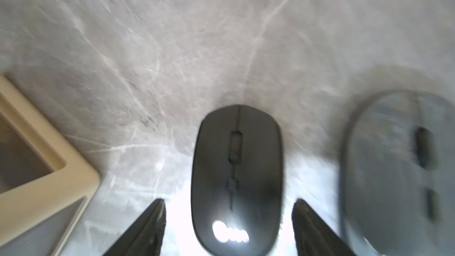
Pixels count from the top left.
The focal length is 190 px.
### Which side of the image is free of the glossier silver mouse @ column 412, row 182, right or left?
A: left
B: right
A: left

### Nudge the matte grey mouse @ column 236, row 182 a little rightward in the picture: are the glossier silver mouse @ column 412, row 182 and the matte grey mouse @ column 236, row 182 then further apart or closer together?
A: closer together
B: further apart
A: closer together

